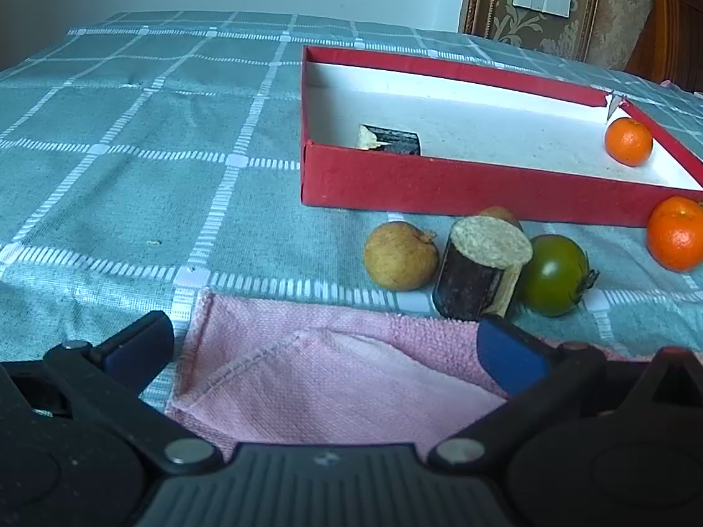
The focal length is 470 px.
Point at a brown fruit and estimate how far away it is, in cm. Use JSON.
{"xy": [399, 253], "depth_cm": 17.8}
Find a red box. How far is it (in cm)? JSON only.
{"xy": [520, 141], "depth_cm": 33.5}
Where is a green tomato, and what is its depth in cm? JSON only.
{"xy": [557, 276], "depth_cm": 16.6}
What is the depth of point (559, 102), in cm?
39.8
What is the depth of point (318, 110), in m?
0.333
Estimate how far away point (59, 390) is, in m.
0.080
